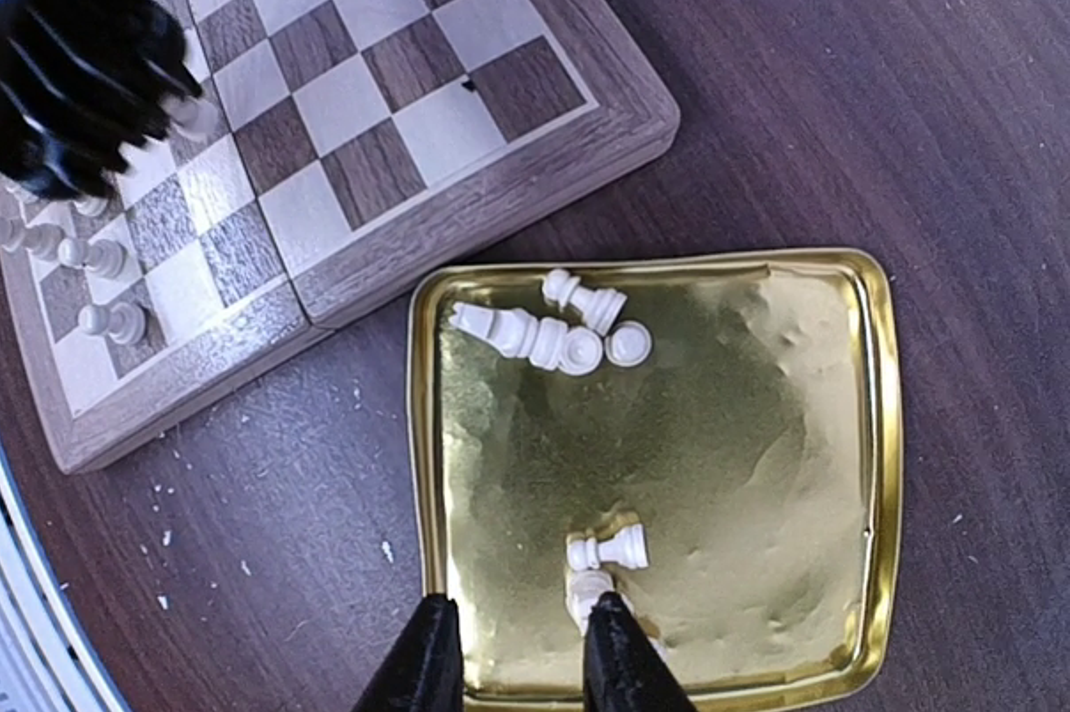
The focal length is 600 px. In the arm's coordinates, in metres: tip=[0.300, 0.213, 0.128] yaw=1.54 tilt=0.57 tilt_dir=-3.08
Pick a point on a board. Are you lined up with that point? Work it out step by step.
Board: at (422, 78)
Spot straight below the gripper: (541, 498)
Error right in the picture ≈ -0.038 m
Error up in the picture ≈ 0.146 m
Picture right, in the arm's axes = (cos(yaw), sin(yaw)) = (cos(1.54), sin(1.54)) = (0.031, 1.000)
Picture up, in the arm's axes = (-sin(yaw), cos(yaw)) = (-1.000, 0.031)
Move = error right * picture right + error up * picture up = -0.038 * (0.031, 1.000) + 0.146 * (-1.000, 0.031) = (-0.147, -0.033) m
New position = tip + move = (0.300, 0.213) + (-0.147, -0.033) = (0.153, 0.180) m
Distance to move = sqrt((-0.147)^2 + (-0.033)^2) = 0.151 m
Lined up (within 0.02 m)? 0.151 >= 0.02, so no
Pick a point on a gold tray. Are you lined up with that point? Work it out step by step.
Gold tray: at (748, 443)
Spot straight below the gripper: (541, 498)
Error right in the picture ≈ 0.076 m
Error up in the picture ≈ 0.016 m
Picture right, in the arm's axes = (cos(yaw), sin(yaw)) = (cos(1.54), sin(1.54)) = (0.031, 1.000)
Picture up, in the arm's axes = (-sin(yaw), cos(yaw)) = (-1.000, 0.031)
Move = error right * picture right + error up * picture up = 0.076 * (0.031, 1.000) + 0.016 * (-1.000, 0.031) = (-0.014, 0.076) m
New position = tip + move = (0.300, 0.213) + (-0.014, 0.076) = (0.286, 0.289) m
Distance to move = sqrt((-0.014)^2 + 0.076^2) = 0.077 m
Lined up (within 0.02 m)? 0.077 >= 0.02, so no
